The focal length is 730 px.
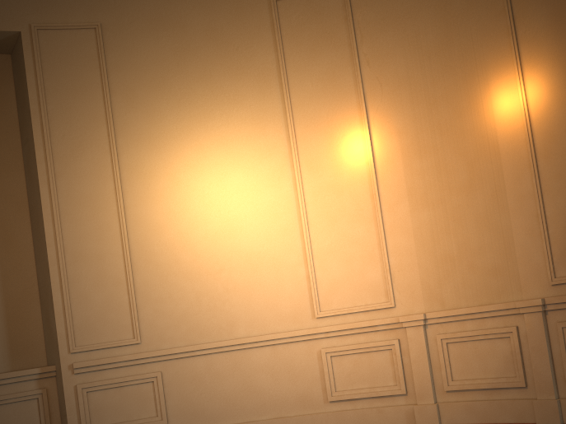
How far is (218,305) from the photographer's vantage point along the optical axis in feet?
20.8

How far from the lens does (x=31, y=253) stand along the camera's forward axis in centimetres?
669

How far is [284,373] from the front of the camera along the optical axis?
616 cm

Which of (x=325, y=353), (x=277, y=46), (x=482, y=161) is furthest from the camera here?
(x=277, y=46)

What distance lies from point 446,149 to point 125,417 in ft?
11.3

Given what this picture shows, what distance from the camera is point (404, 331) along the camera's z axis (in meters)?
5.81

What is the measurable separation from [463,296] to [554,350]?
83 centimetres

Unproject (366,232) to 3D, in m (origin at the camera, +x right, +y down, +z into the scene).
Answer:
(0.69, 0.17, 6.02)

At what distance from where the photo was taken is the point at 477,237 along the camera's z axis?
215 inches

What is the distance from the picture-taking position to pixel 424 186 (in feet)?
18.9

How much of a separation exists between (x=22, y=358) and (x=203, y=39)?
10.5ft

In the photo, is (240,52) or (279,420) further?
(240,52)

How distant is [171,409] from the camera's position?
620 cm

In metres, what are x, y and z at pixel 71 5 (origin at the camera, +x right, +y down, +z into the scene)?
(-1.83, -1.78, 6.66)

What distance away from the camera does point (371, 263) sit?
5983 millimetres

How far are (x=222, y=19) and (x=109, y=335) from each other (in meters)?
2.92

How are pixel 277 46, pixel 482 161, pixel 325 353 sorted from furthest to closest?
pixel 277 46 → pixel 325 353 → pixel 482 161

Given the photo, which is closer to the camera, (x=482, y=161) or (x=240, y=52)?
(x=482, y=161)

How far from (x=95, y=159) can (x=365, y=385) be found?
3.00 m

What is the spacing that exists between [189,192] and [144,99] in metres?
0.91

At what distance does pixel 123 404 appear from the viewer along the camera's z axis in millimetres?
6162

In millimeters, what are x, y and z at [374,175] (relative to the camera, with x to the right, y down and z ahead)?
(752, -297, 5997)

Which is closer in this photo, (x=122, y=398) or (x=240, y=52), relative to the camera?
(x=122, y=398)
